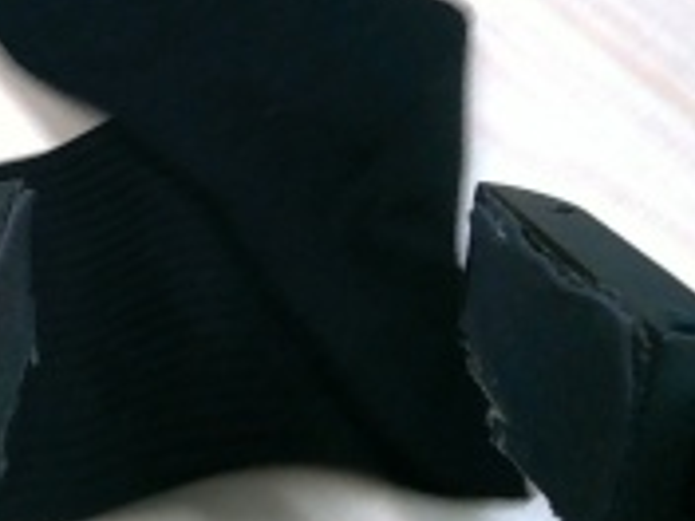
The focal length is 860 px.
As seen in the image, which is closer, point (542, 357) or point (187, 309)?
point (542, 357)

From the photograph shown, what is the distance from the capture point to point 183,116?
0.184 metres

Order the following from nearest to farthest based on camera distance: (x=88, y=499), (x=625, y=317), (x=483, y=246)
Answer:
(x=625, y=317), (x=483, y=246), (x=88, y=499)

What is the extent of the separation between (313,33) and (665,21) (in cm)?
8.1

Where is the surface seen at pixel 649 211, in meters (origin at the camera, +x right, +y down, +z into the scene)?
(0.060, -0.011, 0.190)

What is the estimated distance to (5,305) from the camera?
81mm

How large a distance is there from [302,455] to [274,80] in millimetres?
82

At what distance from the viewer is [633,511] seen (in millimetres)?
79

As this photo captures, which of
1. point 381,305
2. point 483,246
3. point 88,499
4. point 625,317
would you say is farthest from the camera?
point 381,305

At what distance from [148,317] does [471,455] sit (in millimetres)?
64

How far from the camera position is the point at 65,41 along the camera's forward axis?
0.188 meters

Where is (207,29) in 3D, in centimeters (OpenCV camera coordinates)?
(-3.2, -5.4, 19.4)

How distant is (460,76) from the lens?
7.75 inches

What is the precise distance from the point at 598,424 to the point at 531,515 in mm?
87

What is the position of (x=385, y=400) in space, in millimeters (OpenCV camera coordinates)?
(6, 25, 165)

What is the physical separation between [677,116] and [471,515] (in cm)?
9.9

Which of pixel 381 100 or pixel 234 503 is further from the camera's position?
pixel 381 100

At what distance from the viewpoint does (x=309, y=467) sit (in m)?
0.159

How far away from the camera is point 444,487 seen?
160 mm

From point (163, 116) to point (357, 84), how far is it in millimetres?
43

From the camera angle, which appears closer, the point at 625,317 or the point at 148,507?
the point at 625,317

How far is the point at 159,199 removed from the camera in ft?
0.574

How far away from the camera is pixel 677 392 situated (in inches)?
2.98
